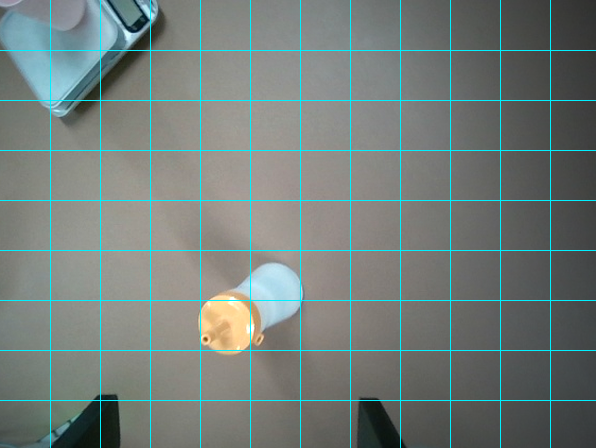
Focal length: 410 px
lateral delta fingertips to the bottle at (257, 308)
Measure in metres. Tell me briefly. I'd say 0.002m right.
